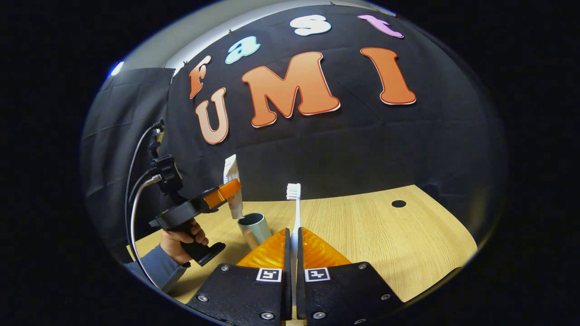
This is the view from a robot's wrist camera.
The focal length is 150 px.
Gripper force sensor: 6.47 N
(1) Quick one: depth of the desktop located at (385, 235) in metres? Round it. Leave out the unit.
Solution: 0.26
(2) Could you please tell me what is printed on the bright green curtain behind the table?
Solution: The curtain behind the table is actually black, and the letters on it spell "Fast UMI".
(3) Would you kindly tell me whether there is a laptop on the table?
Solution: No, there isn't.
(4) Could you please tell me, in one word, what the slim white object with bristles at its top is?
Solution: Toothbrush
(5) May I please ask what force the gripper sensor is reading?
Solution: 6.47 N
(6) Find the depth of the cup located at (255, 226). [metres] Round it. Leave out the unit.
Solution: 0.31
(7) Could you work out the distance between pixel (304, 146) and the desktop located at (385, 235) in metres? Round it. Leave out the unit.
Solution: 0.41
(8) Looking at this photo, is pixel (315, 129) or pixel (231, 139) farther from where the picture was taken?
Solution: pixel (231, 139)
